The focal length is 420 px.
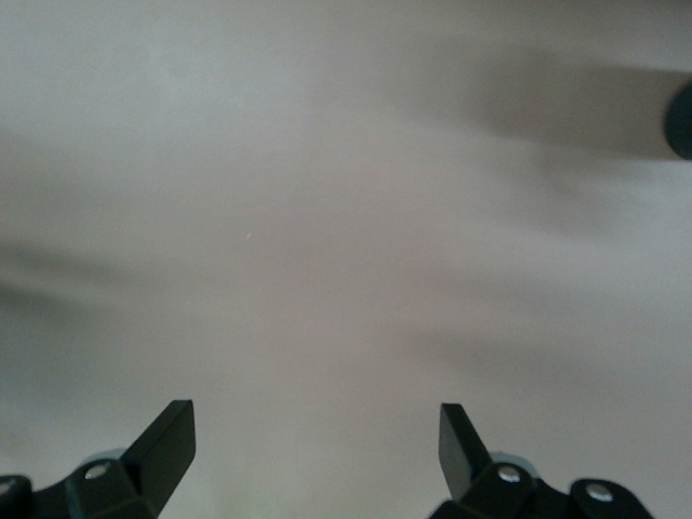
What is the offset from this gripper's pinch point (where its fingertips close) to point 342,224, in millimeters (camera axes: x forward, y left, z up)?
(366, -3, 106)

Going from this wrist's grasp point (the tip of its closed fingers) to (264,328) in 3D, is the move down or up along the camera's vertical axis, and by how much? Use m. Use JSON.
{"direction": "down", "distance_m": 0.031}

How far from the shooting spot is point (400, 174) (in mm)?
513

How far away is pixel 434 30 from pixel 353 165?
17.8 centimetres

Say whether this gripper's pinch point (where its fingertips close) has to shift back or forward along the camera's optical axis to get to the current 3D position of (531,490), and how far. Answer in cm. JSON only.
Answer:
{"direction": "back", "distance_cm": 6.5}

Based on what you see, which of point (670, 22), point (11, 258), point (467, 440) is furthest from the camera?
point (11, 258)

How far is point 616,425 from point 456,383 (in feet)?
0.756

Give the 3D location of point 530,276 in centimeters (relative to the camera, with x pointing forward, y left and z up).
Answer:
(53.3, -23.2, -1.9)

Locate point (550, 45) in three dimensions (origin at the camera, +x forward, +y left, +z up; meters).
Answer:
(0.475, -0.231, 0.247)

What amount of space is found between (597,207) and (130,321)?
0.628m

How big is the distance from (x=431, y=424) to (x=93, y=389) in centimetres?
48.8

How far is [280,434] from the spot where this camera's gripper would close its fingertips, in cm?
48.3

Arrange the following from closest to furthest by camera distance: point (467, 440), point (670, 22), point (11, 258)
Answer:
1. point (467, 440)
2. point (670, 22)
3. point (11, 258)

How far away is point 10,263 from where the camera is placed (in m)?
0.563

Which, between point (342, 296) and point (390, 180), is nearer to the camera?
point (390, 180)

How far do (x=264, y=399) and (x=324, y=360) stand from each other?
0.106 metres

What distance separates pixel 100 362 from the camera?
23.20 inches

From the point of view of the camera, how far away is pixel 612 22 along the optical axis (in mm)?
467

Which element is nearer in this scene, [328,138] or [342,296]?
[328,138]

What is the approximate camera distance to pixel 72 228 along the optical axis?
1.799 ft

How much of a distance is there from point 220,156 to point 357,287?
0.783 ft

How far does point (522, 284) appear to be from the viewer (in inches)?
21.07

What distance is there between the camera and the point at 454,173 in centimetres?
51.0

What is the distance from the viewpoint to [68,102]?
1.684ft

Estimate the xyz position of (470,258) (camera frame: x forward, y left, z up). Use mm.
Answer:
(531, -155, 3)

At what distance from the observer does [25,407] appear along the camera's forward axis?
0.611 metres
